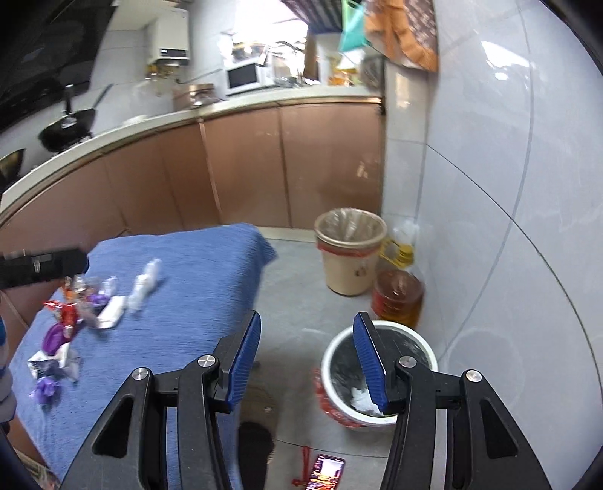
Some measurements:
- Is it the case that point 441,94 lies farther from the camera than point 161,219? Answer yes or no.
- no
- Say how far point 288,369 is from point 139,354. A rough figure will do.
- approximately 543 mm
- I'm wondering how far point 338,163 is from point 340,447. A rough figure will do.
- approximately 1078 mm
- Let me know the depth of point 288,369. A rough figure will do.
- approximately 703 mm
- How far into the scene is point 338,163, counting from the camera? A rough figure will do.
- approximately 987 mm
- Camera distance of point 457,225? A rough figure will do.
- approximately 419 mm
